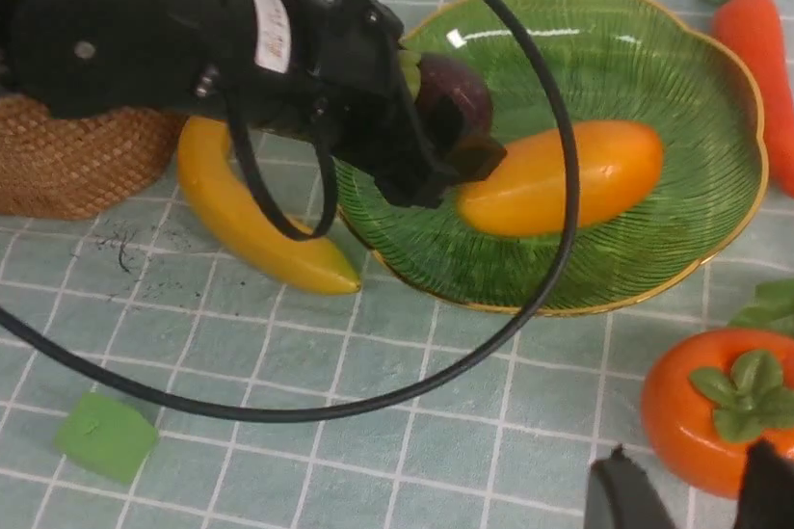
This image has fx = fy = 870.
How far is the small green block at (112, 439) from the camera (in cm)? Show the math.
Actual size ≈ 4.8 cm
Opposite edges: (69, 414), (145, 459)
Size in pixels = √((145 − 69)² + (459 − 414)²) = 88 px
Depth = focal length × actual size / size in pixels = 870 × 4.8 / 88 = 47.5 cm
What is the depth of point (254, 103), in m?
0.35
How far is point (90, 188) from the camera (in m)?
0.57
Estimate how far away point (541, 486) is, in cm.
44.7
